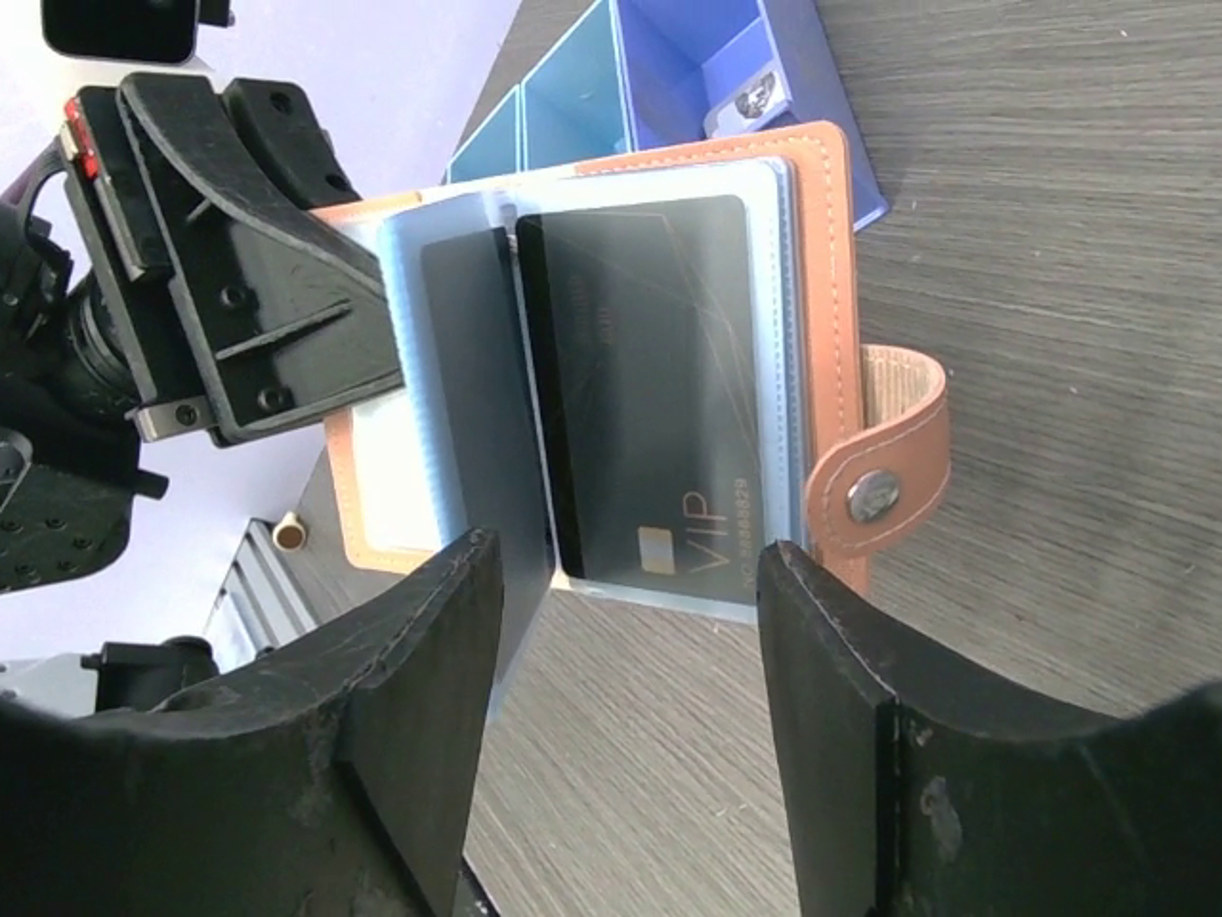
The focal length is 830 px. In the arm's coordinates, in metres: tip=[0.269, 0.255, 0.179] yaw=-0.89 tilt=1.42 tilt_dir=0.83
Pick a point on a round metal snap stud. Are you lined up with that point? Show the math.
Round metal snap stud: pixel (871, 497)
Going straight down, the gripper lands at: (726, 590)
Gap right in the picture ≈ 0.039 m
Gap up in the picture ≈ 0.004 m
Picture right, in the arm's axes = (cos(yaw), sin(yaw)) = (cos(-0.89), sin(-0.89)) = (0.629, -0.777)
Picture up, in the arm's axes = (-sin(yaw), cos(yaw)) = (0.777, 0.629)
Move = gap right * picture right + gap up * picture up = 0.039 * (0.629, -0.777) + 0.004 * (0.777, 0.629) = (0.028, -0.028) m
New position = tip + move = (0.269, 0.255) + (0.028, -0.028) = (0.297, 0.227) m
Distance to move = sqrt(0.028^2 + (-0.028)^2) = 0.040 m
Lined up (within 0.02 m)? 0.040 >= 0.02, so no
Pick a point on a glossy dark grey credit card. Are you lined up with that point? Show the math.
Glossy dark grey credit card: pixel (652, 383)
Going straight down, the gripper lands at: (726, 590)
Gap right in the picture ≈ 0.002 m
Gap up in the picture ≈ 0.038 m
Picture right, in the arm's axes = (cos(yaw), sin(yaw)) = (cos(-0.89), sin(-0.89)) = (0.629, -0.777)
Picture up, in the arm's axes = (-sin(yaw), cos(yaw)) = (0.777, 0.629)
Move = gap right * picture right + gap up * picture up = 0.002 * (0.629, -0.777) + 0.038 * (0.777, 0.629) = (0.031, 0.022) m
New position = tip + move = (0.269, 0.255) + (0.031, 0.022) = (0.300, 0.277) m
Distance to move = sqrt(0.031^2 + 0.022^2) = 0.038 m
Lined up (within 0.02 m)? 0.038 >= 0.02, so no
